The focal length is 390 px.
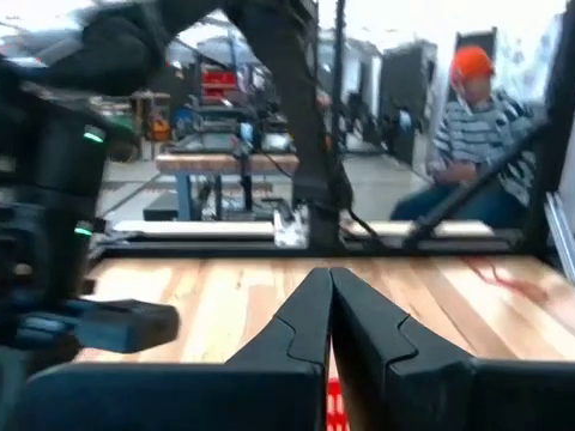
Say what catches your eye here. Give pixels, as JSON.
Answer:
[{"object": "seated person", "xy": [474, 143]}]

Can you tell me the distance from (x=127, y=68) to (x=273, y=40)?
0.241m

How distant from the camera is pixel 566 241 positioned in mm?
588

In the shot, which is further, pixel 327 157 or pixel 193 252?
pixel 193 252

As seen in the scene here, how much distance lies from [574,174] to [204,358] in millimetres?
2761

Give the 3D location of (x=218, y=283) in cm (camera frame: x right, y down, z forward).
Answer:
(-9.9, 9.8, 56.3)

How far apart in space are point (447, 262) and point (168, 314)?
1.722ft

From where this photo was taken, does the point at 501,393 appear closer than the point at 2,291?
Yes

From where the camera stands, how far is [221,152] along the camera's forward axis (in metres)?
1.758

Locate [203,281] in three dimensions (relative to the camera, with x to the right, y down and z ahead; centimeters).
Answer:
(-12.2, 9.7, 56.7)

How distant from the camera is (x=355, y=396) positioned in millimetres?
78

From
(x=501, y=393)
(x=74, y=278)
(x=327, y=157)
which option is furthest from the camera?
(x=327, y=157)

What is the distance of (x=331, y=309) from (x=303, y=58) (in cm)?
42.4

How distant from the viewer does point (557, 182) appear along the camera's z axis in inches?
23.92

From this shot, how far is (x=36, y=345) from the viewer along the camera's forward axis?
210mm

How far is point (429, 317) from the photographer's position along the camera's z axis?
0.475m

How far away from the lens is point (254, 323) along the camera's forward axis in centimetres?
46.5

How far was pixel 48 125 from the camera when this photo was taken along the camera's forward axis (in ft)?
0.734
